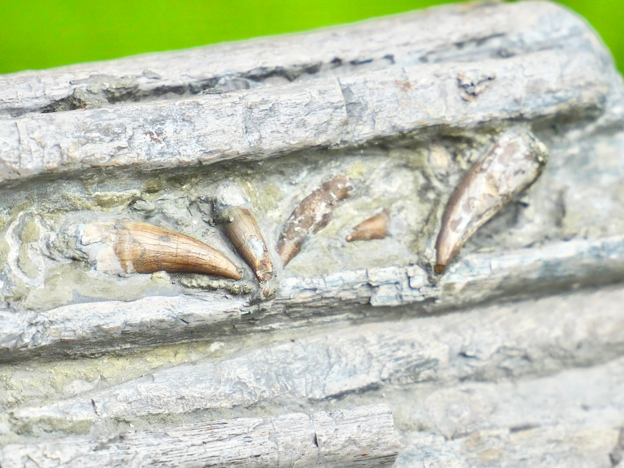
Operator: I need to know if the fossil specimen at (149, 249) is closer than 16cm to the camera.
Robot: nope
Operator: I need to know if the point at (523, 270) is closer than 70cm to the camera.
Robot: yep
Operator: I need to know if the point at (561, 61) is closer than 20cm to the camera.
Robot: nope
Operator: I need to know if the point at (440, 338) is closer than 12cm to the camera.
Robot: nope
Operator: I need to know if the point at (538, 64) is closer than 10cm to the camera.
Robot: nope
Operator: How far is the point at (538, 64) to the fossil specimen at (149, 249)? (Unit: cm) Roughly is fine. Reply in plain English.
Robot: Between the point at (538, 64) and the fossil specimen at (149, 249), the distance is 12cm.
